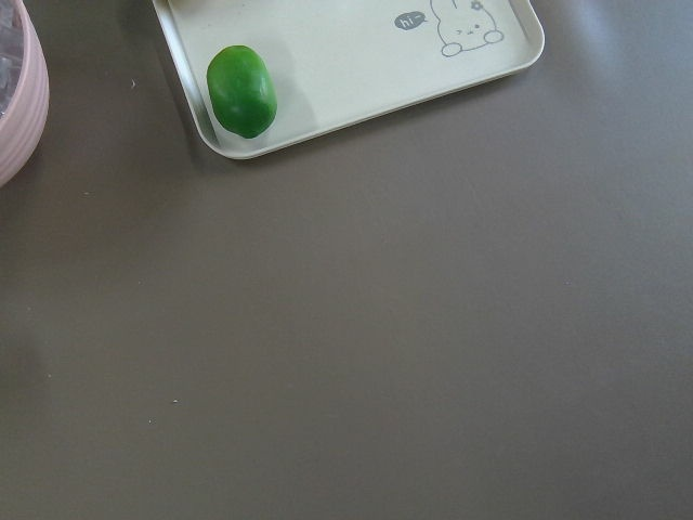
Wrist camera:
Question: I want to know how far the spot at (131, 468) is from the camera.
(A) 76.8 centimetres
(B) 35.3 centimetres
Answer: B

Question: I want to know how far the spot at (628, 467) is from the camera.
(A) 37.8 centimetres
(B) 16.6 centimetres
(C) 25.0 centimetres
Answer: A

Question: I want to know how far the spot at (587, 350) is from the camera.
(A) 26.5 centimetres
(B) 39.3 centimetres
Answer: B

Question: I want to know how far the spot at (191, 486) is from the camera.
(A) 124.5 centimetres
(B) 53.8 centimetres
(C) 35.4 centimetres
(D) 81.8 centimetres
Answer: C

Question: I want to know how far the spot at (70, 265) is from the camera.
(A) 22.9 centimetres
(B) 14.0 centimetres
(C) 37.6 centimetres
(D) 61.5 centimetres
Answer: C

Question: I want to know how far the spot at (140, 217) is from the camera.
(A) 11.7 centimetres
(B) 38.6 centimetres
(C) 17.4 centimetres
(D) 25.9 centimetres
Answer: B

